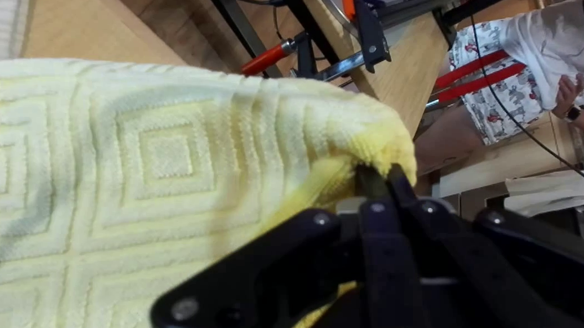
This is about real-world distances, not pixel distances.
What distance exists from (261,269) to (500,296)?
5.3 cm

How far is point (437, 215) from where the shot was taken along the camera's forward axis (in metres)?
0.124

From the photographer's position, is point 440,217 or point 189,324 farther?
point 440,217

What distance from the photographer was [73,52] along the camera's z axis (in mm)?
286

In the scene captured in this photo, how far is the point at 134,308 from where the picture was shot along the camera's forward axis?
175mm

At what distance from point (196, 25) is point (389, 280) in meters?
1.666

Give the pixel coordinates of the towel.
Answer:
[165, 158]

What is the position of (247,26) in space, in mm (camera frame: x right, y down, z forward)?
(-186, -581, 1712)

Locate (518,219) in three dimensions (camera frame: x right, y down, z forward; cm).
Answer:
(6.8, 1.6, 11.9)

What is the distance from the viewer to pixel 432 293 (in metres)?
0.093

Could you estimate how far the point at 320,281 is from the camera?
124 mm

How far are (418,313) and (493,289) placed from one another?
0.021 m

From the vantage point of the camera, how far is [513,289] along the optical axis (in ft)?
0.276

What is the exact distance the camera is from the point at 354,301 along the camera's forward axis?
9.2 centimetres

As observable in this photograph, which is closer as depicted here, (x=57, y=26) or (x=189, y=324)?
(x=189, y=324)

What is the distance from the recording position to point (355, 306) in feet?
0.293

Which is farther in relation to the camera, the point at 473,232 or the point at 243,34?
the point at 243,34

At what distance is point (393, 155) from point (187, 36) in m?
1.531
